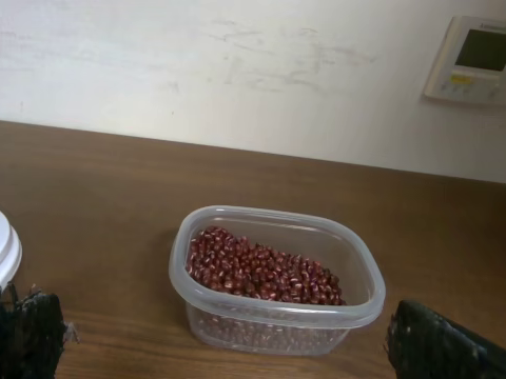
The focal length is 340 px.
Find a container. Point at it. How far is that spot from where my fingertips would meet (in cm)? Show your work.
Where the fingertips would meet: at (230, 314), depth ≈ 9.5 cm
Container: at (237, 322), depth ≈ 23.9 cm
Forward = object depth − fingertip depth = 23.9 − 9.5 = 14.4 cm
Right of the fingertips ≈ 0.5 cm
Down from the fingertips ≈ 5.9 cm
Straight-line distance = √(forward² + right² + down²) = √(14.4² + 0.5² + 5.9²) = 15.6 cm
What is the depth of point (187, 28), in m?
0.538
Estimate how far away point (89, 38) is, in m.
0.549
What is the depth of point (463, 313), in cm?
33.9
